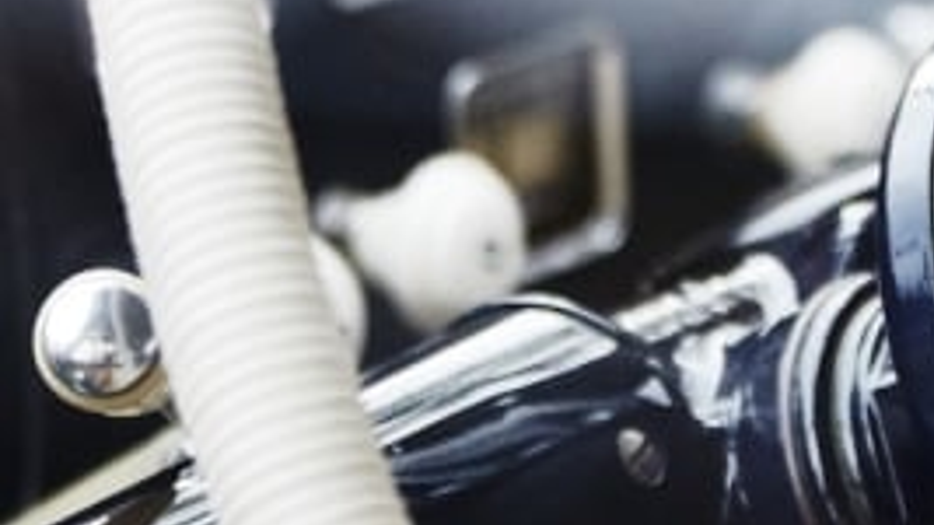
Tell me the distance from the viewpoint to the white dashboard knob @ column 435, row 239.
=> The white dashboard knob @ column 435, row 239 appears at a camera distance of 815 millimetres.
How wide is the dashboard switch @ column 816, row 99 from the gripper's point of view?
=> Edge to edge, the dashboard switch @ column 816, row 99 spans 22 millimetres.
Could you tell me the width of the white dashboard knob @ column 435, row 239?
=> Edge to edge, the white dashboard knob @ column 435, row 239 spans 29 millimetres.
